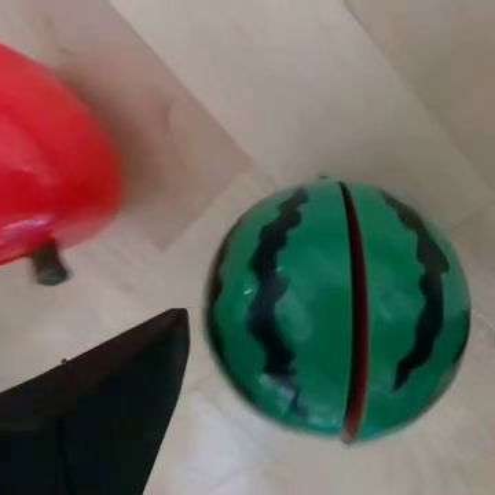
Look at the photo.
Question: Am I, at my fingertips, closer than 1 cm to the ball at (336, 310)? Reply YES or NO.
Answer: NO.

